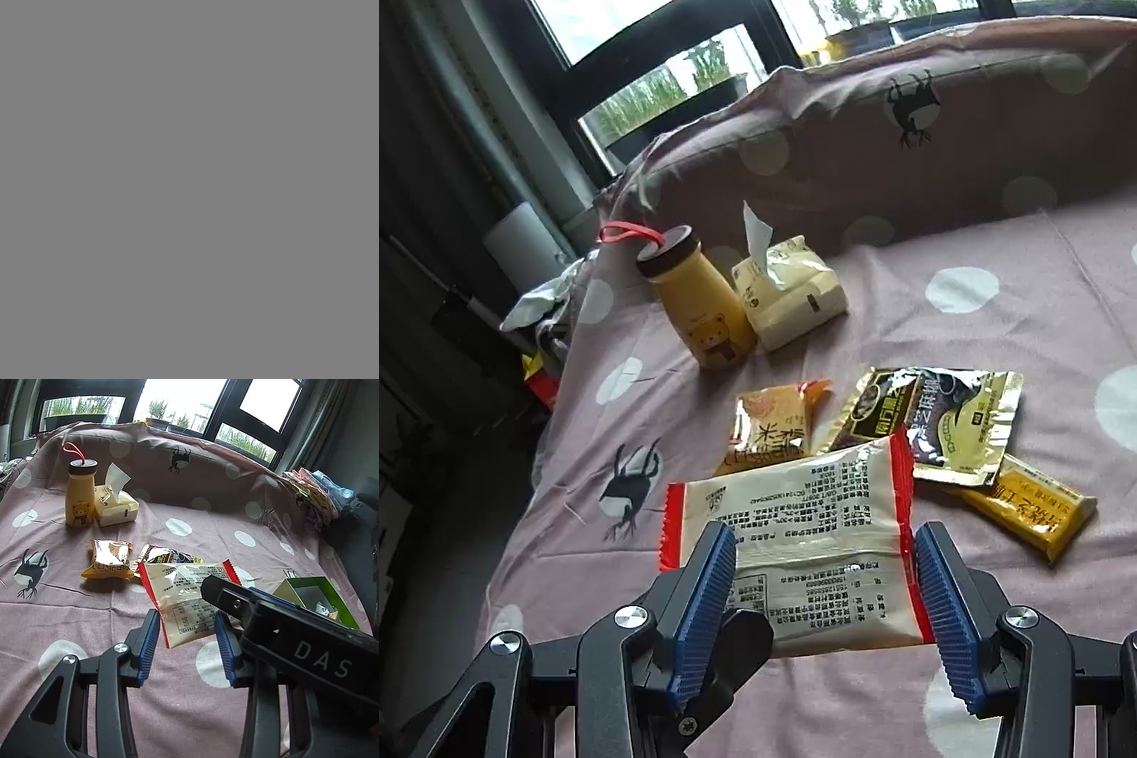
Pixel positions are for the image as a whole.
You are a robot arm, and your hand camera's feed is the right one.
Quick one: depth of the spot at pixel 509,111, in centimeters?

Roughly 98.8 cm.

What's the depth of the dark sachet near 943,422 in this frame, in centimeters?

Roughly 26.2 cm.

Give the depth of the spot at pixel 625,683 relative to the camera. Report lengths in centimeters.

Roughly 6.0 cm.

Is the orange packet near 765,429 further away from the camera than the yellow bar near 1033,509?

Yes.

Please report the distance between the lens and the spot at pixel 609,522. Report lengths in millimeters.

Roughly 360 mm.

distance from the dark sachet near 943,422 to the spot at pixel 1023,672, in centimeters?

Roughly 22.2 cm.

